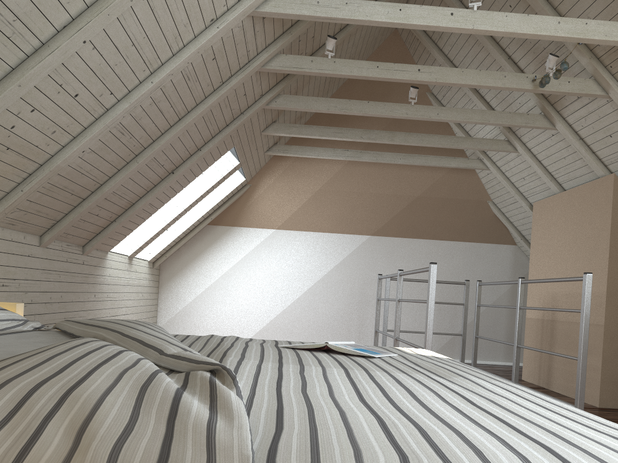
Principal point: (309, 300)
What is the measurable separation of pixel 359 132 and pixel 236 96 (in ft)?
4.35

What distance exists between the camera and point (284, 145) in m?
4.77

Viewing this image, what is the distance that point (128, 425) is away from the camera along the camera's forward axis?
569 millimetres

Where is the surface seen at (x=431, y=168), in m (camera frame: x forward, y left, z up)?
(5.19, -1.20, 1.29)

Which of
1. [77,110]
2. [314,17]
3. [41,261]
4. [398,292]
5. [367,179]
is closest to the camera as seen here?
[77,110]

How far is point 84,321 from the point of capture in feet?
5.55

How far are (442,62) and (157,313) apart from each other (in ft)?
11.8

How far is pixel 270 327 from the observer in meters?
5.61

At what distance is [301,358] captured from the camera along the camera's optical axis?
1264 mm

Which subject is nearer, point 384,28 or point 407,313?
point 384,28

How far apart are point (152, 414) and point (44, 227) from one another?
2.58 meters

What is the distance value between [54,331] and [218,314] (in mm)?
3769

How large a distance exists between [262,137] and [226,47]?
1758 millimetres

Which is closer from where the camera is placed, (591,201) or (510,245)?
(591,201)

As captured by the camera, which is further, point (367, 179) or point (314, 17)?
point (367, 179)

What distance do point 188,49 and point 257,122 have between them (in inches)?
63.6

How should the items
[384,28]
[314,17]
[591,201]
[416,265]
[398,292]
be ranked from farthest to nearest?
[416,265] > [384,28] > [591,201] > [398,292] > [314,17]

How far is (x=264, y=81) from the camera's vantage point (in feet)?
10.8

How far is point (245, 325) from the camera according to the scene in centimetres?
560

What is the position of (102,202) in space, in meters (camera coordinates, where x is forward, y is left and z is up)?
(3.08, 1.20, 0.57)

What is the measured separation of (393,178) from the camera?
5249 mm

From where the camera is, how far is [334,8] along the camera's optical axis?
7.81 feet

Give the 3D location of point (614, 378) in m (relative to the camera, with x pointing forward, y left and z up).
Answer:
(3.49, -2.01, -0.52)
